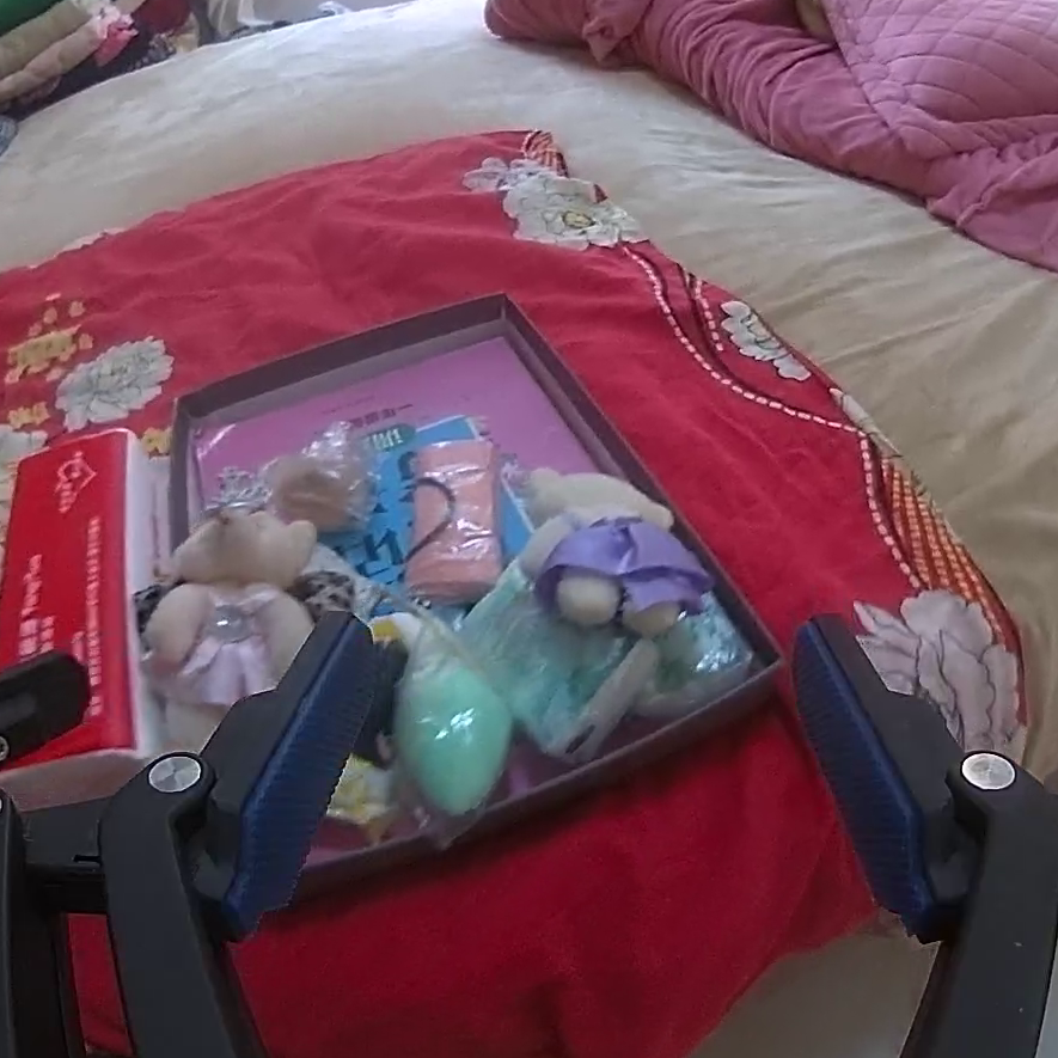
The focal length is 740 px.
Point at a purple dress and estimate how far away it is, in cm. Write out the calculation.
Location: (615, 569)
Opposite edges: (544, 564), (701, 567)
Apparent size = sqrt((701 - 544)^2 + (567 - 564)^2) = 157 px
Physical size: about 5.5 cm
Distance = focal length * physical size / apparent size = 740 * 5.5 / 157 = 25.9 cm
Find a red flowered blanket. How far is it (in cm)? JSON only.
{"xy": [317, 209], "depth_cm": 63.1}
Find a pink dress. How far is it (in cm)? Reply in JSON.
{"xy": [233, 605], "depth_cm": 24.1}
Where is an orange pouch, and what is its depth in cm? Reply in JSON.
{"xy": [460, 507], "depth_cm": 34.7}
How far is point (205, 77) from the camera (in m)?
1.23
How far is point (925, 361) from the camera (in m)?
0.45
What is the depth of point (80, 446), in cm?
29.7
